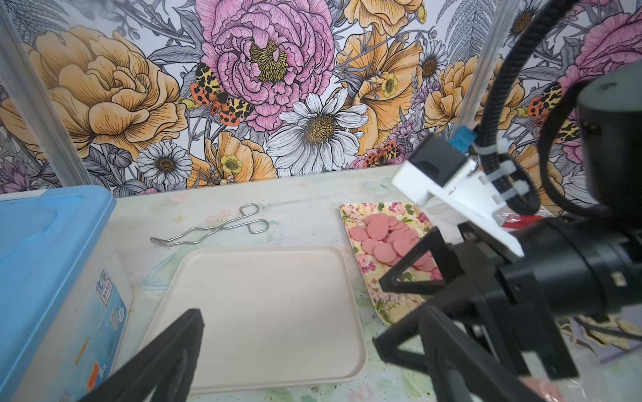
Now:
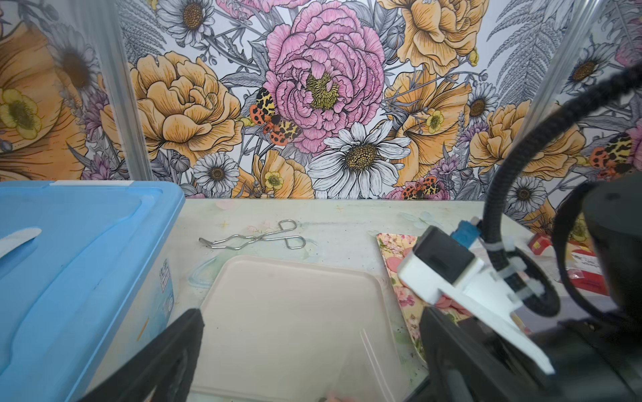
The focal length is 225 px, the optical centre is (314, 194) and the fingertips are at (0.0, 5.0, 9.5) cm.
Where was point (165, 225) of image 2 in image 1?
[89, 234]
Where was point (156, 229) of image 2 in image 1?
[77, 240]
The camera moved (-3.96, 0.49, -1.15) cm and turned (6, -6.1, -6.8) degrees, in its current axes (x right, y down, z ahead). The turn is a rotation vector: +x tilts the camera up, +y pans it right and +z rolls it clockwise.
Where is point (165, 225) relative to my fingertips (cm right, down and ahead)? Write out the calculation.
Same point in image 1: (89, 234)
Lens distortion: small
Corrected for the turn = (89, 234) rotated by (-6, 6.1, 6.8) degrees = (125, 230)
Parallax in x = 125 - 165 = -40 px
Pixels from centre = 125 - 314 = -189 px
Depth = (focal length × move right - pixels from centre × move ahead) / parallax = (225 × (-3.96) - (-189) × (-1.15)) / (-40) = (-891 - 217.35) / (-40) = -1108.35 / (-40) = 27.7 cm
Right of the camera ≈ -18.3 cm
Down from the camera ≈ 3.6 cm
Offset = (right, down, depth) - fingertips = (-18.3, 3.6, 27.7) - (0.0, 5.0, 9.5) = (-18.3, -1.4, 18.2) cm
Would the fingertips close on that exact spot? no
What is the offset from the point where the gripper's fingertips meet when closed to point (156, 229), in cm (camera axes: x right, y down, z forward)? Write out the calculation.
Same point in image 1: (77, 240)
Lens distortion: small
Corrected for the turn = (77, 240) rotated by (-6, 6.1, 6.8) degrees = (114, 234)
Parallax in x = 114 - 156 = -42 px
Pixels from centre = 114 - 314 = -200 px
Depth = (focal length × move right - pixels from centre × move ahead) / parallax = (225 × (-3.96) - (-200) × (-1.15)) / (-42) = (-891 - 230) / (-42) = -1121 / (-42) = 26.7 cm
Right of the camera ≈ -18.7 cm
Down from the camera ≈ 3.9 cm
Offset = (right, down, depth) - fingertips = (-18.7, 3.9, 26.7) - (0.0, 5.0, 9.5) = (-18.7, -1.1, 17.2) cm
Would the fingertips close on that exact spot? no
